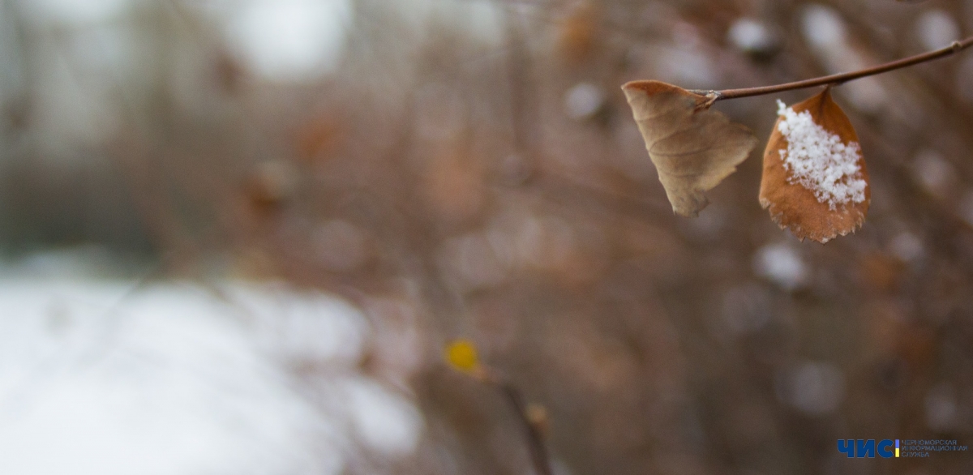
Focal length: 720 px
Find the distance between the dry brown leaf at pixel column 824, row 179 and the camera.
About 0.119 m.
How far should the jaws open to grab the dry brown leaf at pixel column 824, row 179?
About 0.018 m.
